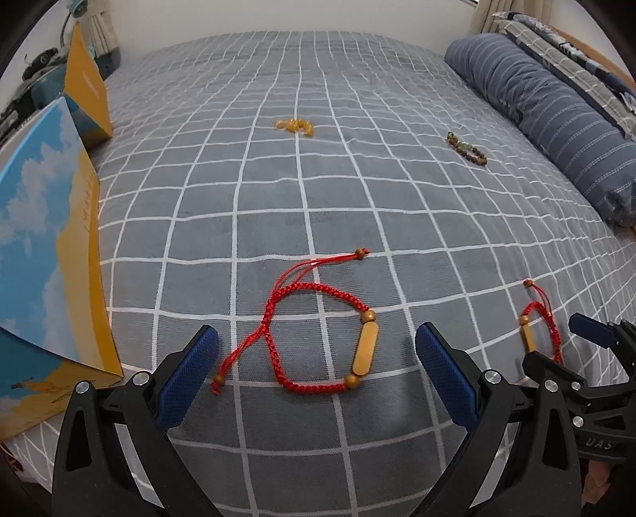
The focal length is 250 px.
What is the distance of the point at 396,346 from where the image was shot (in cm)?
12.4

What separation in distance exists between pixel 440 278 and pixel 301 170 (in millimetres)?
139

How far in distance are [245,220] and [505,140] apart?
0.534 metres

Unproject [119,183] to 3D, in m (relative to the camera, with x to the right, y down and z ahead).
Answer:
(-0.202, -0.080, 0.182)

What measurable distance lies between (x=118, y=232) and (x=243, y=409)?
0.165 meters

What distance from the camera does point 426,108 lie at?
36.8 cm

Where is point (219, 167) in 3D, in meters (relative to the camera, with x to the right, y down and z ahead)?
(-0.087, -0.084, 0.197)

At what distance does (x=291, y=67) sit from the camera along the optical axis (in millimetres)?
458

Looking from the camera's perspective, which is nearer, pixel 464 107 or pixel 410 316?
pixel 410 316

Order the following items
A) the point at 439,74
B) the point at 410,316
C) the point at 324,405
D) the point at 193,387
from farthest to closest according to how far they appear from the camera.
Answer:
the point at 439,74
the point at 410,316
the point at 324,405
the point at 193,387

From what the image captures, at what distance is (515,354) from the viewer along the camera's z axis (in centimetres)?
11.9

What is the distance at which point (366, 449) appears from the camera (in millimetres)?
92

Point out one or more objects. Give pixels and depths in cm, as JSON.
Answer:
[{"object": "checked bedspread", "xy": [278, 191], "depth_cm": 18.0}]

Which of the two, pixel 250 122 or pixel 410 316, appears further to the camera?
pixel 250 122

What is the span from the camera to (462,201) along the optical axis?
19.8 cm

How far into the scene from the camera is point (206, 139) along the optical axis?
0.749 ft

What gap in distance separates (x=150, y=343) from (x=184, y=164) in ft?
0.555

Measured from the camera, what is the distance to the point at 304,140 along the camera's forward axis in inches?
9.12
